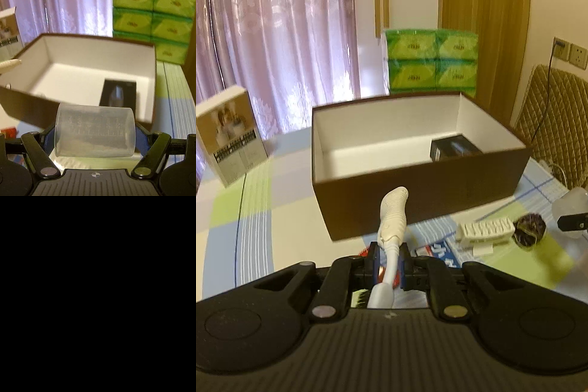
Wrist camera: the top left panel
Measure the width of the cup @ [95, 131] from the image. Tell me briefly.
Looks like 42 mm.
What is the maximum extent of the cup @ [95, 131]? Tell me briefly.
Looks like 64 mm.
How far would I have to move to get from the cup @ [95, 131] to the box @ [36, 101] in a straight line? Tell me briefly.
It's about 183 mm.
